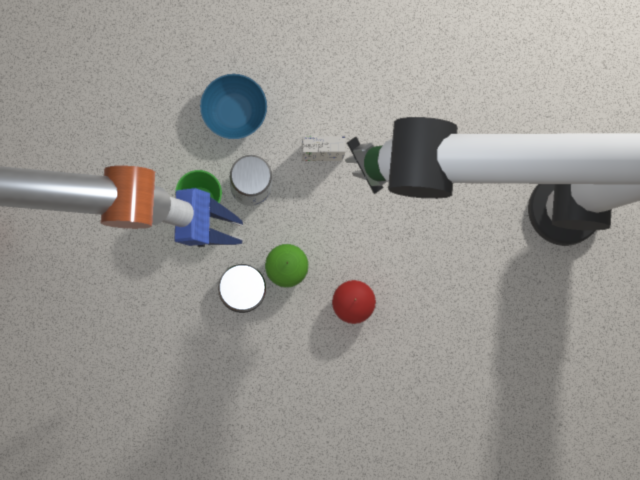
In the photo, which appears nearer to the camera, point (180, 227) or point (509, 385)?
point (180, 227)

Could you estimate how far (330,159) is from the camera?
9.702 ft

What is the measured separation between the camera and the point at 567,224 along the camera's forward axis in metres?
2.803

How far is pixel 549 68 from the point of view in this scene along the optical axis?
3.014 m

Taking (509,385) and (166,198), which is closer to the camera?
(166,198)

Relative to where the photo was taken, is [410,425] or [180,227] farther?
[410,425]

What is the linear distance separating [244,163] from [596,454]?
812mm

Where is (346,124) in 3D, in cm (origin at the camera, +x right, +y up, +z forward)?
(4.8, 21.0, 298.2)

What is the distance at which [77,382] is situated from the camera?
2893 millimetres

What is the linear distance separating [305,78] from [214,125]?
190 millimetres

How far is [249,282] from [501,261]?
1.504 feet

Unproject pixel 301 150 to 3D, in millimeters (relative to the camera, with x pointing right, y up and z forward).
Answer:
(-33, 162, 2963)

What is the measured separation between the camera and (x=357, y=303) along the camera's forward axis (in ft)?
9.397

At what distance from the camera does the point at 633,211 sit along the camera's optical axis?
2983mm

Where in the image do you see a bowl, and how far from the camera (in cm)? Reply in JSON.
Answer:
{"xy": [233, 106], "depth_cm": 297.3}

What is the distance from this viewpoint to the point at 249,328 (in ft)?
9.583

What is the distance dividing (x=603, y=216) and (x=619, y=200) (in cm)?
12.4

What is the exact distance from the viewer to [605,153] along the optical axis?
2.456 metres

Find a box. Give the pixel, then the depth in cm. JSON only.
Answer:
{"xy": [323, 148], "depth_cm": 288.9}
